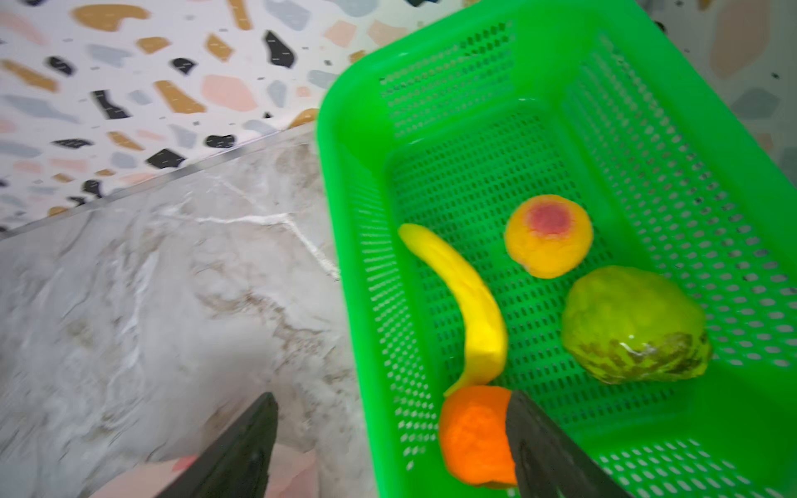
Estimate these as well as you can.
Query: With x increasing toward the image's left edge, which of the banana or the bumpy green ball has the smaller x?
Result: the bumpy green ball
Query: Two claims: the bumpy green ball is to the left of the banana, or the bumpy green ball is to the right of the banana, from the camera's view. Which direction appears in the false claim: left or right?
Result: left
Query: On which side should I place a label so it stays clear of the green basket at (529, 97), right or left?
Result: left
